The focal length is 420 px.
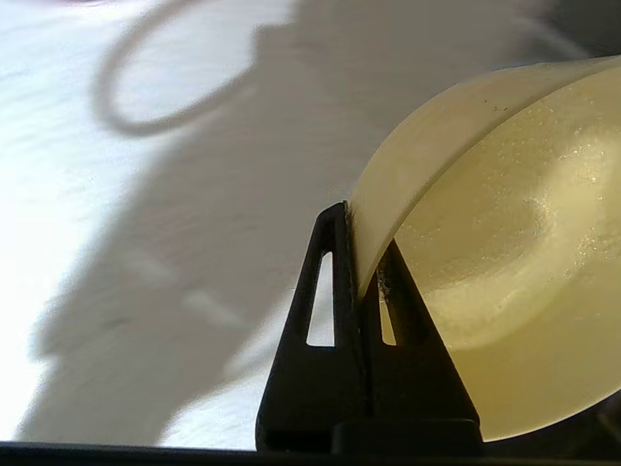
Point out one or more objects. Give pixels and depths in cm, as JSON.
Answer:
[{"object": "wet bowl", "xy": [538, 259], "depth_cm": 16.1}]

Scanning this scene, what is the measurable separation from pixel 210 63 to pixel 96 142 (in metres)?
0.07

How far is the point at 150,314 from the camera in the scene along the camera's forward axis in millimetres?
249

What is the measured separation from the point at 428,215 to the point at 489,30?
0.14 metres

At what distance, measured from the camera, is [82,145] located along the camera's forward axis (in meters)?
0.22

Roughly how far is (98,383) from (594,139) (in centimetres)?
28.5

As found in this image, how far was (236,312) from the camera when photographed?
0.25 metres

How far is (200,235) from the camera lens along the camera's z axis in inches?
9.35

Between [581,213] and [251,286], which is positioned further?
[251,286]

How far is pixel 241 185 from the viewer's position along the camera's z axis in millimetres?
232

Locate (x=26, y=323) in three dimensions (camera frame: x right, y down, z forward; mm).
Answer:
(-167, 53, 242)

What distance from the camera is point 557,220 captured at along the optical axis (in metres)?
0.16

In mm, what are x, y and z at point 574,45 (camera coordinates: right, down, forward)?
(144, -102, 230)

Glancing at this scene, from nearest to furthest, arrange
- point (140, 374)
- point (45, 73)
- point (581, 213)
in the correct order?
point (581, 213), point (45, 73), point (140, 374)

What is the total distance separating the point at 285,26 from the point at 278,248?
0.387 ft

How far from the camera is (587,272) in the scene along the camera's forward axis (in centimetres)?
15.4

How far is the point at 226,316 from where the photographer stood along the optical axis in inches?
10.02

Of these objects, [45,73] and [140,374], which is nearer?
[45,73]
